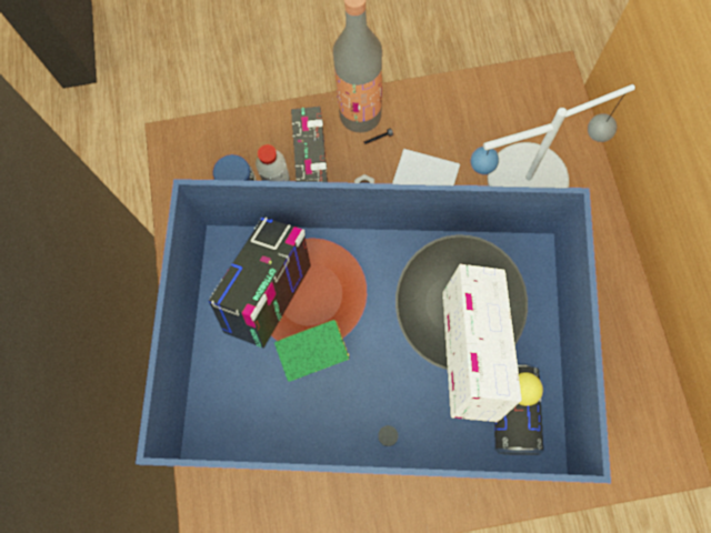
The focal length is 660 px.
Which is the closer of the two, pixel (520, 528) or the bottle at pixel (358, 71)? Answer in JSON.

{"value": "bottle at pixel (358, 71)"}

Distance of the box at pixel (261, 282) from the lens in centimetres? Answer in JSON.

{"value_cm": 93.4}

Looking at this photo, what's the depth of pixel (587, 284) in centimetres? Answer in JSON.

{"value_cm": 90.7}

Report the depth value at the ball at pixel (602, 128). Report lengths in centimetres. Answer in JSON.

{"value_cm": 99.0}

